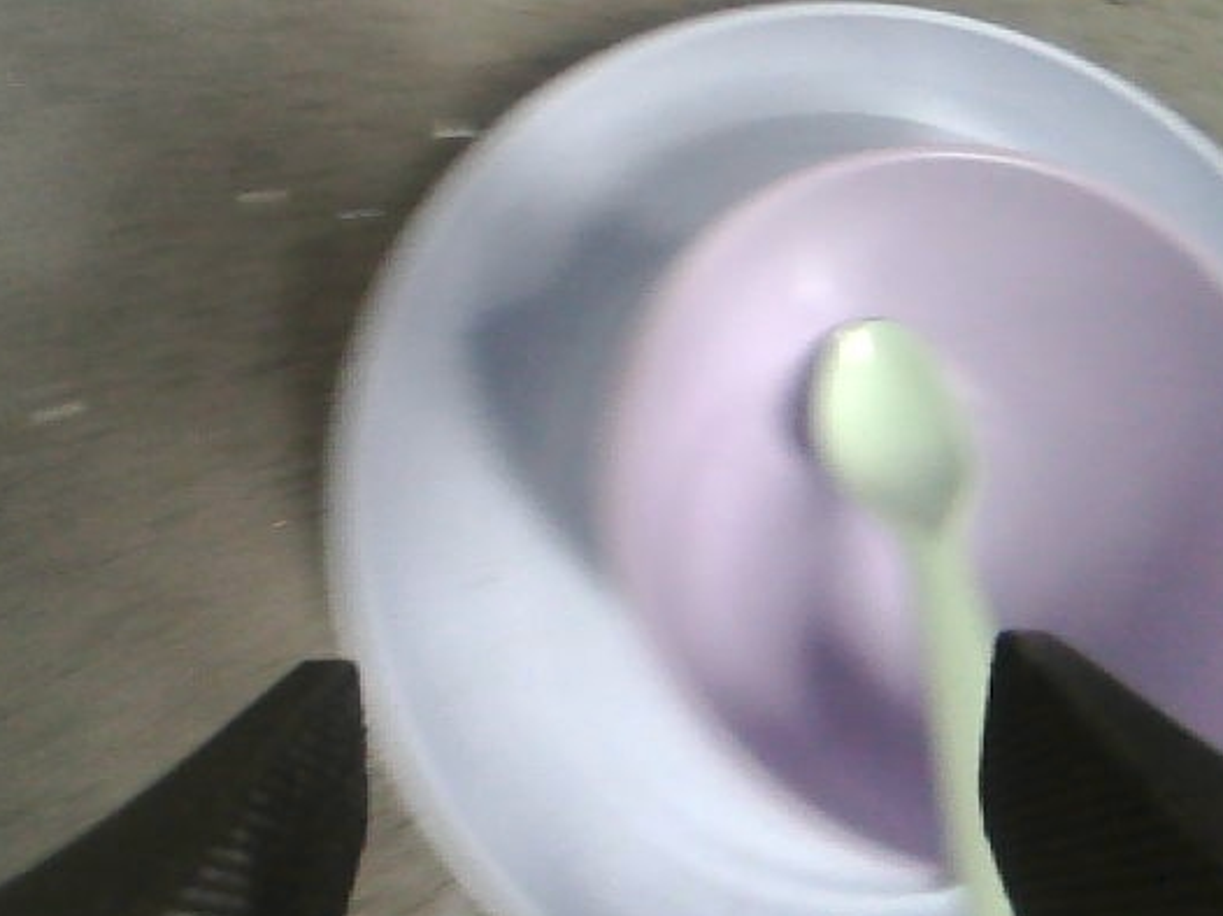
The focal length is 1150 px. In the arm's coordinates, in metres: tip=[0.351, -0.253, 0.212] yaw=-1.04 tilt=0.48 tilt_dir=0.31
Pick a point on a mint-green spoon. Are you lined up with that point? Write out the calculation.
Mint-green spoon: at (889, 428)
Where the gripper would land: (593, 629)
Error right in the image: about 0.060 m
Error up in the image: about 0.043 m
Image right, in the arm's axes = (cos(yaw), sin(yaw)) = (cos(-1.04), sin(-1.04)) = (0.506, -0.862)
Image up, in the arm's axes = (-sin(yaw), cos(yaw)) = (0.862, 0.506)
Move = error right * image right + error up * image up = 0.060 * (0.506, -0.862) + 0.043 * (0.862, 0.506) = (0.067, -0.030) m
New position = tip + move = (0.351, -0.253) + (0.067, -0.030) = (0.418, -0.283) m
Length of the move = sqrt(0.067^2 + (-0.030)^2) = 0.073 m
Lined up (within 0.02 m)? 0.073 >= 0.02, so no
